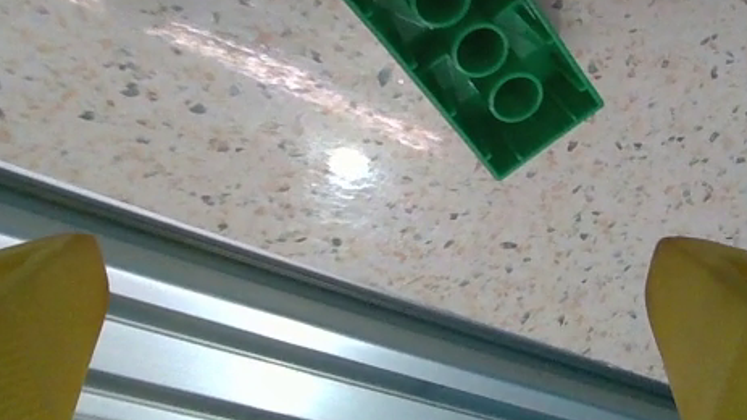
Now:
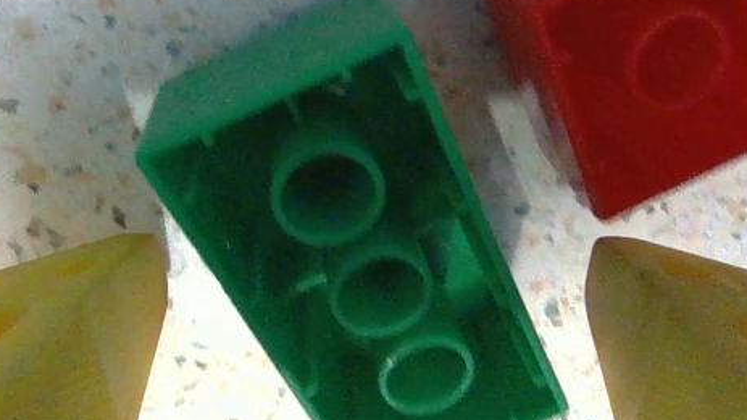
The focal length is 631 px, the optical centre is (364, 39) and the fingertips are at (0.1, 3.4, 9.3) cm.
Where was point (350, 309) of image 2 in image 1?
[465, 63]
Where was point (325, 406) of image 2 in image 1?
[461, 121]
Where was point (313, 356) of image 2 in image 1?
[451, 96]
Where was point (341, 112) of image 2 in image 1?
out of view
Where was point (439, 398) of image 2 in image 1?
[525, 111]
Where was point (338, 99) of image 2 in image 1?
out of view
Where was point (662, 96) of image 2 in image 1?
out of view
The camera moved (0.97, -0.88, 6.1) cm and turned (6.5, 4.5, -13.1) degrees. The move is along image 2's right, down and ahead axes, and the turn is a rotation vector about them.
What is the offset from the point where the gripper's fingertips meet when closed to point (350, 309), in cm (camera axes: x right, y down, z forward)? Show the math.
Match in image 1: (465, 63)
Lens distortion: small
With the camera's turn undone = (465, 63) rotated by (-6.5, -4.5, 13.1) degrees = (400, 151)
Disparity in y = 151 - 309 = -158 px
Pixels from centre = 151 - 39 = 112 px
Depth = (focal length * move down - pixels from centre * move ahead) / disparity = (631 * (-0.88) - 112 * 6.1) / (-158) = (-555.28 - 683.2) / (-158) = -1238.48 / (-158) = 7.8 cm
Right of the camera = (x - centre x) * depth / focal length = (350 - 364) * 7.8 / 631 = -0.2 cm
Down from the camera = (y - centre y) * depth / focal length = (309 - 39) * 7.8 / 631 = 3.3 cm
From the fingertips = (right, down, depth) - fingertips = (-0.2, 3.3, 7.8) - (0.1, 3.4, 9.3) = (-0.3, -0.1, -1.5) cm
Would the fingertips close on that exact spot? yes
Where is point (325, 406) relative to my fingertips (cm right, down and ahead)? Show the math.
Match in image 1: (461, 121)
Lens distortion: small
With the camera's turn undone = (461, 121) rotated by (-6.5, -4.5, 13.1) degrees = (383, 208)
Disparity in y = 208 - 406 = -198 px
Pixels from centre = 208 - 39 = 169 px
Depth = (focal length * move down - pixels from centre * move ahead) / disparity = (631 * (-0.88) - 169 * 6.1) / (-198) = (-555.28 - 1030.9) / (-198) = -1586.18 / (-198) = 8.0 cm
Right of the camera = (x - centre x) * depth / focal length = (325 - 364) * 8.0 / 631 = -0.5 cm
Down from the camera = (y - centre y) * depth / focal length = (406 - 39) * 8.0 / 631 = 4.7 cm
From the fingertips = (right, down, depth) - fingertips = (-0.5, 4.7, 8.0) - (0.1, 3.4, 9.3) = (-0.6, 1.3, -1.3) cm
Would the fingertips close on that exact spot? yes
